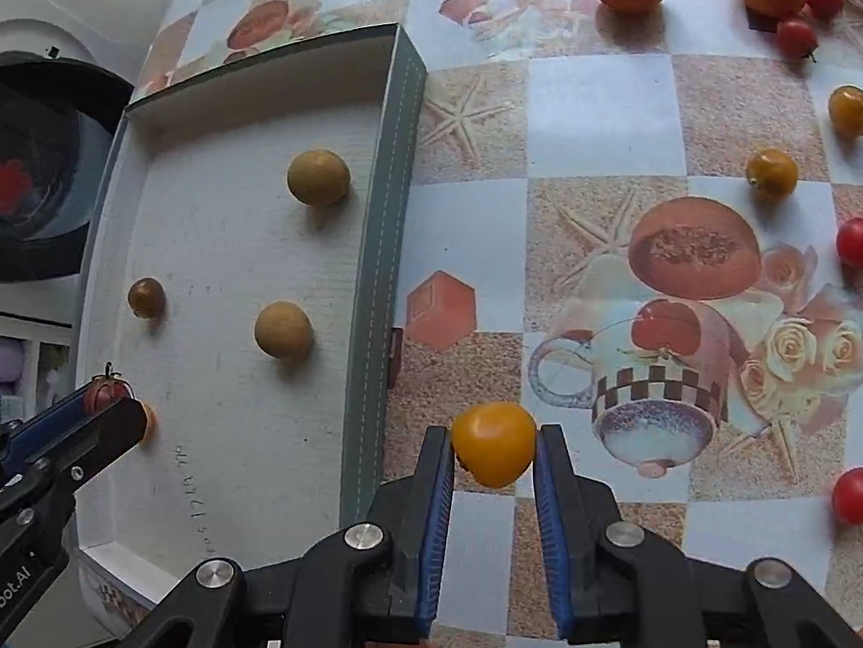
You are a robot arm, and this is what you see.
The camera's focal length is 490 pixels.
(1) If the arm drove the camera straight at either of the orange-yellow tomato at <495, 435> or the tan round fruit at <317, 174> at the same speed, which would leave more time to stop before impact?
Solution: the tan round fruit
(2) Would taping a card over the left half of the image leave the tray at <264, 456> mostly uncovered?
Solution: no
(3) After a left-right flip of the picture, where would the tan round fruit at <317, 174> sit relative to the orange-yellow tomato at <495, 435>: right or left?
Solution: right
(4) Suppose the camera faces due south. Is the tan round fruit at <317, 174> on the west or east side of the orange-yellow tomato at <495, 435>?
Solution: east
